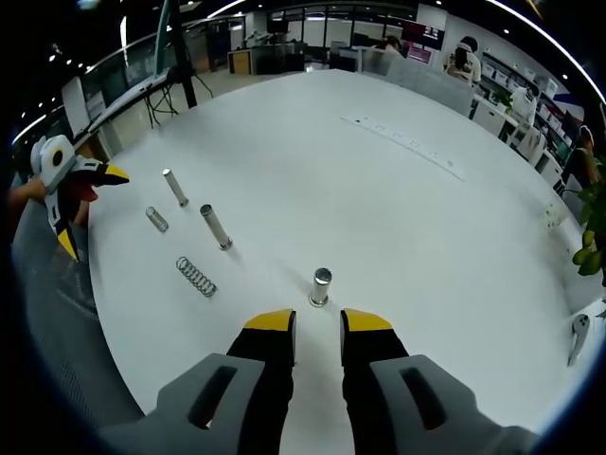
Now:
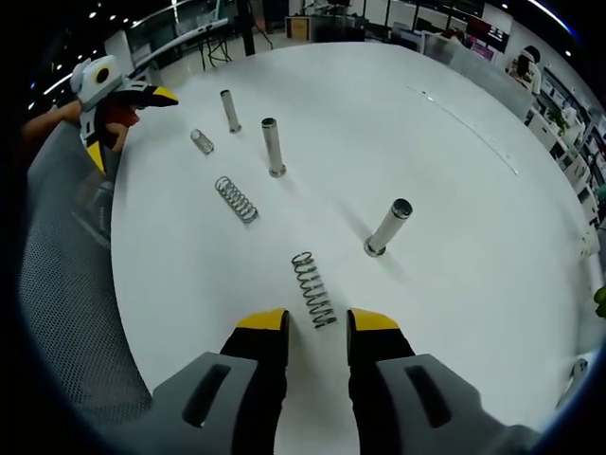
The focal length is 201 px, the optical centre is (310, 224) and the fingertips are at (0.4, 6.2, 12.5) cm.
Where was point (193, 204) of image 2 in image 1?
[161, 283]
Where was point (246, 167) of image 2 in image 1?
[198, 242]
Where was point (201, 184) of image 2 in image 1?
[163, 262]
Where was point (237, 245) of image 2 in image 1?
[204, 315]
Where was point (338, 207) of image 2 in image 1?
[282, 269]
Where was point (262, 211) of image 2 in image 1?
[219, 284]
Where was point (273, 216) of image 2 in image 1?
[228, 287]
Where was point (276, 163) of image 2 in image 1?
[222, 238]
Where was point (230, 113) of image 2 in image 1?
[176, 189]
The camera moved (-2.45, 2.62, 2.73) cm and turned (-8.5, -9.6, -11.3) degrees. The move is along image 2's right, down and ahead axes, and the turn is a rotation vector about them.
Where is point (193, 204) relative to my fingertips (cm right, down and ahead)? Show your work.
In image 1: (161, 283)
Lens distortion: too large to triangulate
Estimated depth ~ 17.2 cm
Right of the camera ~ -11.4 cm
Down from the camera ~ -2.0 cm
Offset = (right, down, depth) - fingertips = (-11.4, -2.0, 17.2) - (0.4, 6.2, 12.5) = (-11.8, -8.2, 4.7) cm
If I closed now, would that point be between the fingertips? no
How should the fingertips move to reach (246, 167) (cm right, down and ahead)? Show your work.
In image 1: (198, 242)
Lens distortion: too large to triangulate
Estimated depth ~ 19.3 cm
Right of the camera ~ -6.5 cm
Down from the camera ~ -5.9 cm
Offset = (right, down, depth) - fingertips = (-6.5, -5.9, 19.3) - (0.4, 6.2, 12.5) = (-6.9, -12.1, 6.8) cm
If I closed now, would that point be between the fingertips? no
